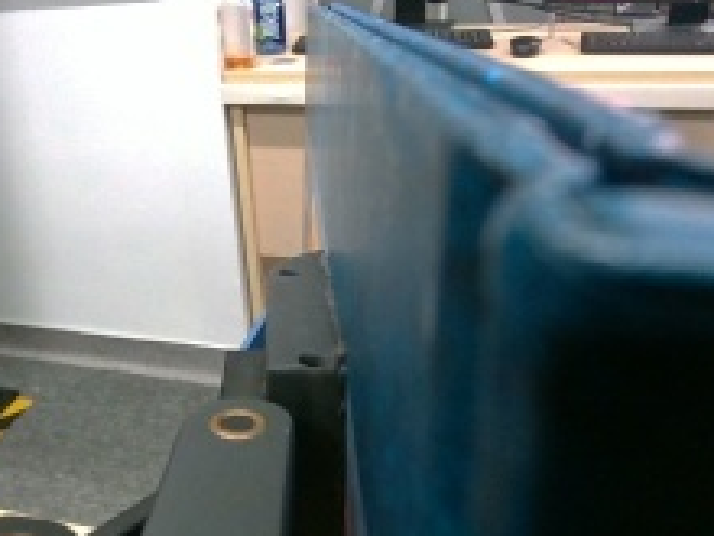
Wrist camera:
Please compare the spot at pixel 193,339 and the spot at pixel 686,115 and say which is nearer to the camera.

the spot at pixel 686,115

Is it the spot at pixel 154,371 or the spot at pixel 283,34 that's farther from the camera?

the spot at pixel 154,371

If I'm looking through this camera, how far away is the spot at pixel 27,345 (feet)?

approximately 6.0 feet

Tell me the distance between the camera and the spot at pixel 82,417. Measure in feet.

approximately 5.2 feet

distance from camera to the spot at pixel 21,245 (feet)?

approximately 5.6 feet

